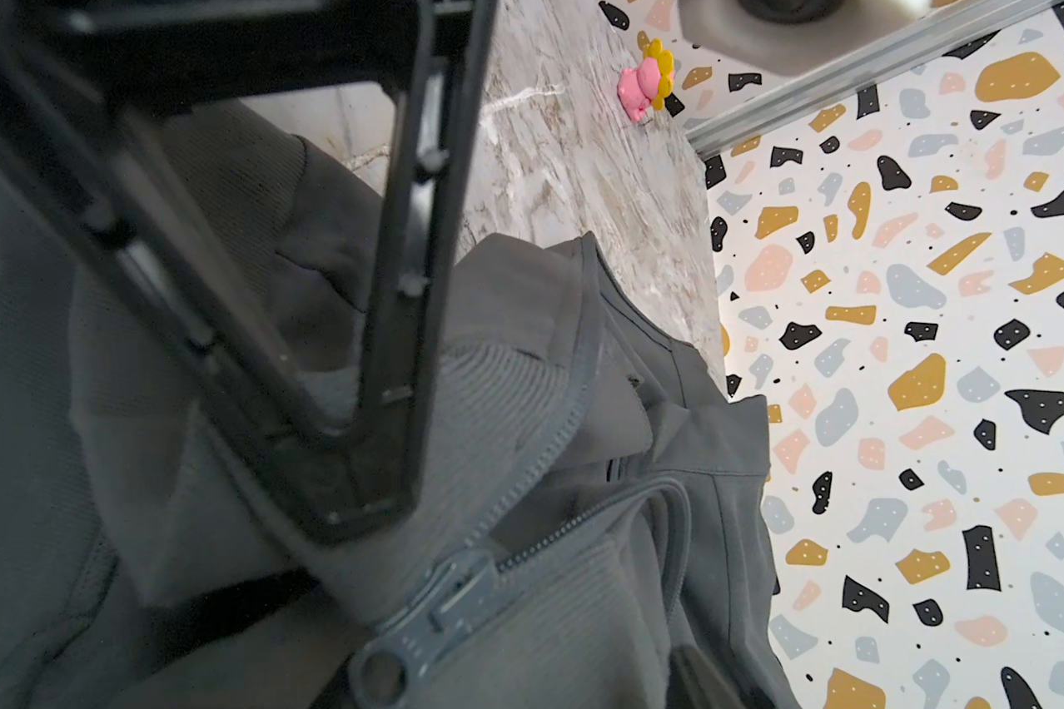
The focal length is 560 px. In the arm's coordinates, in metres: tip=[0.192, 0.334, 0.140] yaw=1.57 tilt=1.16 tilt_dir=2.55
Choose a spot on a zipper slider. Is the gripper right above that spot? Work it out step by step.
Zipper slider: pixel (412, 631)
Where the gripper would land: (189, 653)
Gap right in the image ≈ -0.019 m, after correcting for the viewing angle (in raw pixels, the point is right of the landing spot)
Gap up in the image ≈ 0.007 m
Image right, in the arm's axes = (cos(yaw), sin(yaw)) = (cos(1.57), sin(1.57)) = (0.001, 1.000)
Image up, in the arm's axes = (-sin(yaw), cos(yaw)) = (-1.000, 0.001)
Move = gap right × image right + gap up × image up = -0.019 × (0.001, 1.000) + 0.007 × (-1.000, 0.001) = (-0.007, -0.019) m
New position = tip + move = (0.192, 0.334) + (-0.007, -0.019) = (0.185, 0.315) m
Distance to move = √((-0.007)² + (-0.019)²) = 0.02025 m
Lined up (within 0.02 m)? 0.02025 ≥ 0.02, so no
